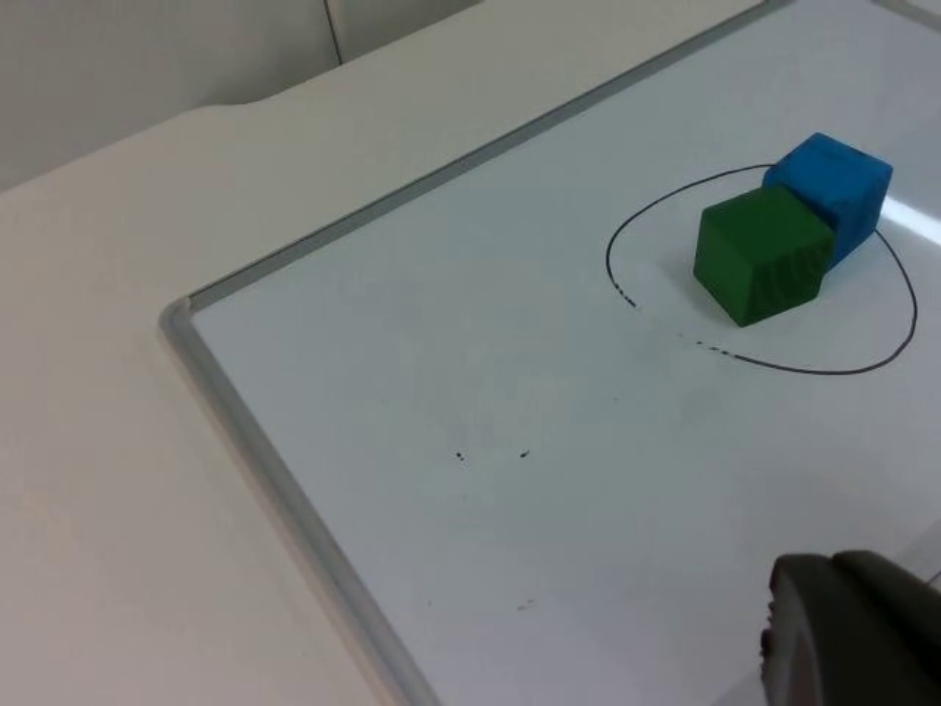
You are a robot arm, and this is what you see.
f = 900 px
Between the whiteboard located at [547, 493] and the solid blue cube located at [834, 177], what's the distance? 23.4 cm.
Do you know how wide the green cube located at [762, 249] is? 7.5 cm.
